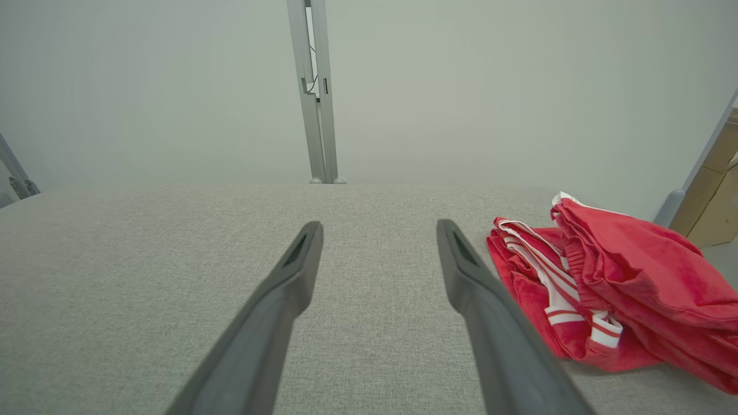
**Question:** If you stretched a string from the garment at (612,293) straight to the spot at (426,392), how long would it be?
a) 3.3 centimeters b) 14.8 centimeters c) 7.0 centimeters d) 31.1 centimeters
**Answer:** b

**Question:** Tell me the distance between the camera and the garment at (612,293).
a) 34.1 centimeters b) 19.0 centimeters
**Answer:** b

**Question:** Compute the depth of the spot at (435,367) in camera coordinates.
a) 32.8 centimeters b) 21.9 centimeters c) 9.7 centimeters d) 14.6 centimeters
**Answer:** b

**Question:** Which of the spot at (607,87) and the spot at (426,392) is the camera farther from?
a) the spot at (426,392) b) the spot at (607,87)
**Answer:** b

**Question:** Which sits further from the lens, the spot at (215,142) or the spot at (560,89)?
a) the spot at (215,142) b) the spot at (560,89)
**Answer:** a

